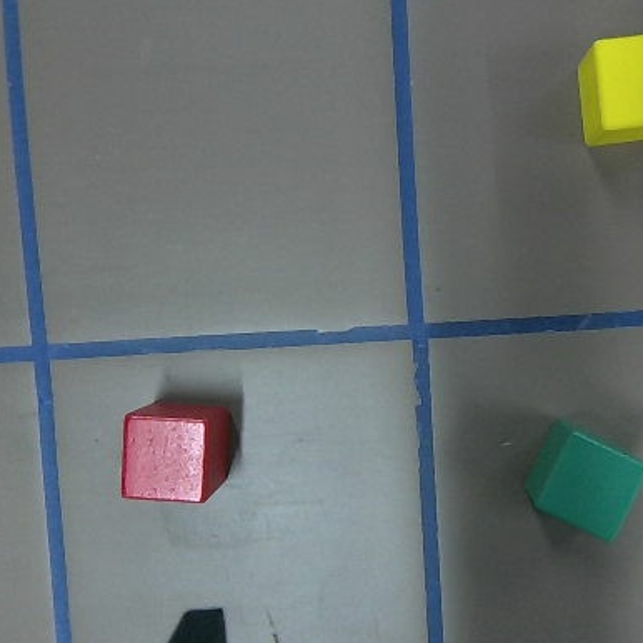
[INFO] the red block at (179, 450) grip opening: 6.7 cm
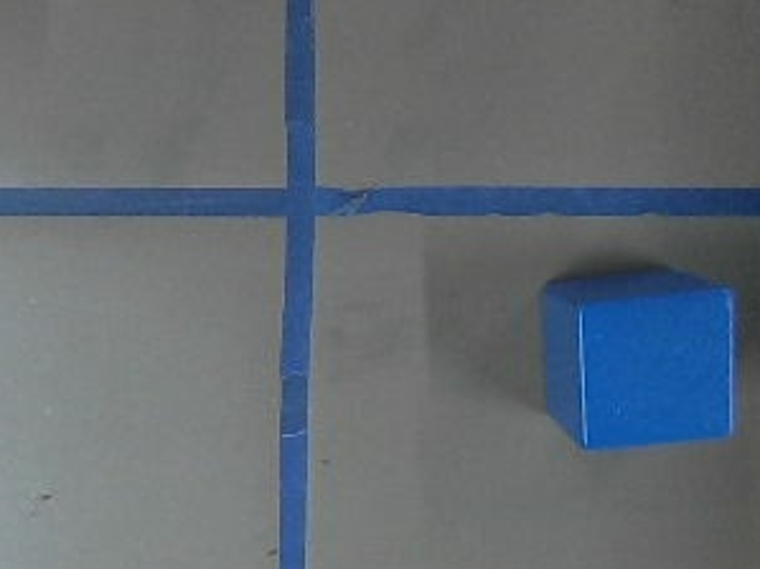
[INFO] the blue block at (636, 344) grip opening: 6.1 cm
